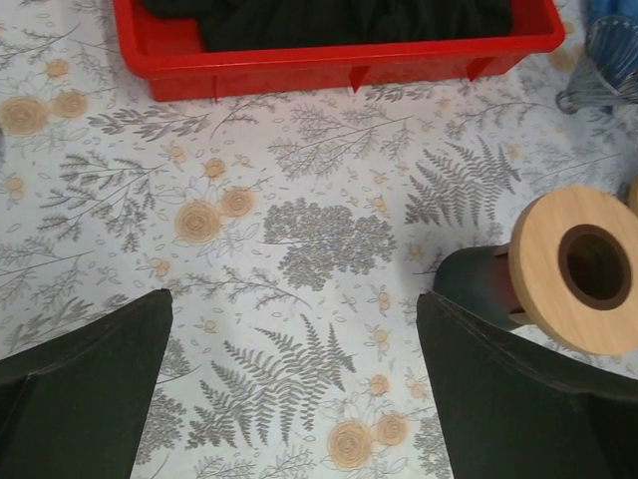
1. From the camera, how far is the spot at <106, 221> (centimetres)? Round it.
about 37 centimetres
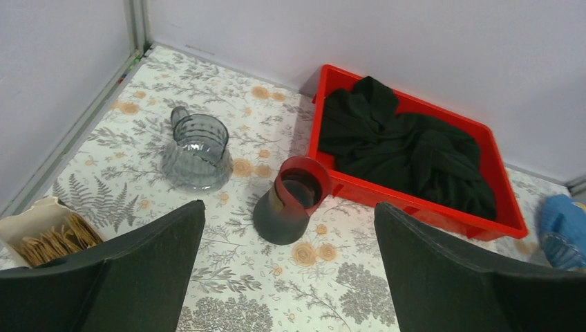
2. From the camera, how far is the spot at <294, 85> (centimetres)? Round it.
about 68 centimetres
